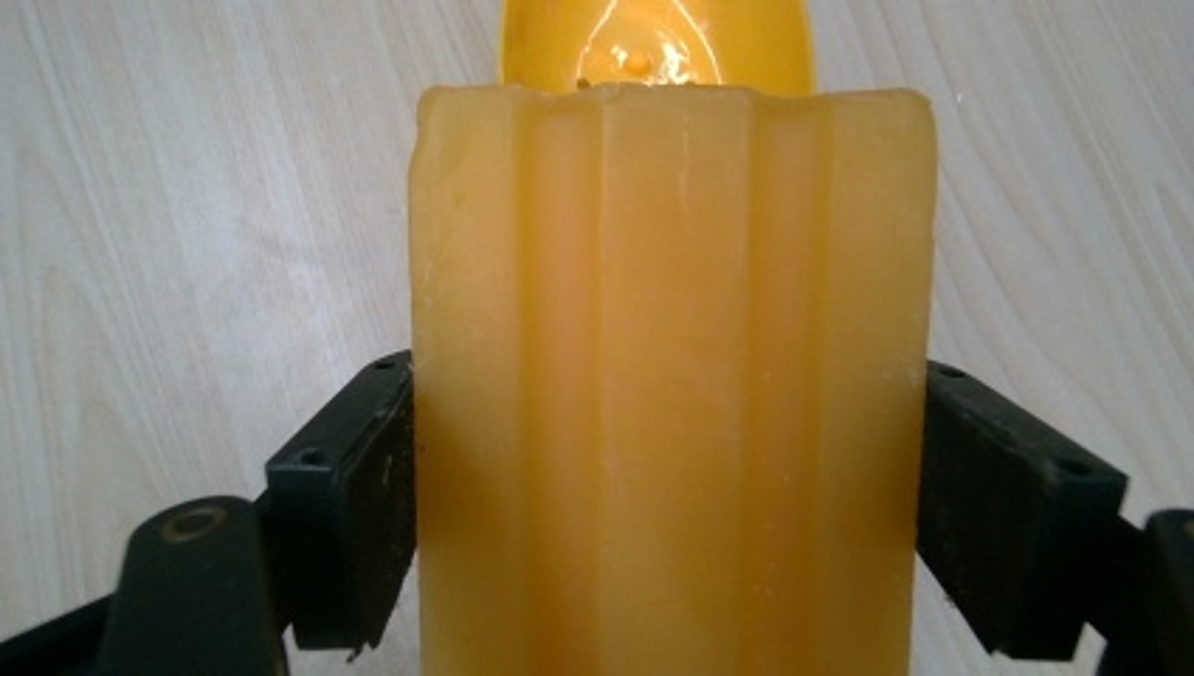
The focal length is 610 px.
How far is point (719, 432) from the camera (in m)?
0.076
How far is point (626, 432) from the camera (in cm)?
7.6
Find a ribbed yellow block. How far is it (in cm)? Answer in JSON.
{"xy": [671, 381], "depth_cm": 7.5}
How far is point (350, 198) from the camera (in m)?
0.197
